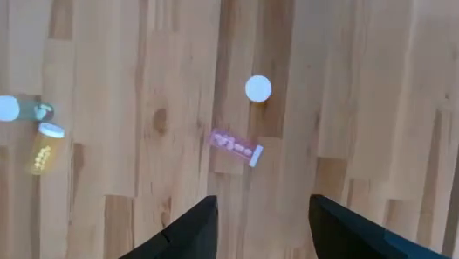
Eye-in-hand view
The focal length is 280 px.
Follow the gripper's pointing line: does it get within 2.3 cm of the pink bottle at (224, 141)? (yes/no) -> No
Robot, how far forward along the tool axis is the white cap at (257, 86) from your fingertips (cm)? No need to be exact. Leave out the unit. -> 19
How far are the pincers' tips from the yellow bottle at (50, 136) (cm)? No need to be exact. Leave out the unit. -> 36
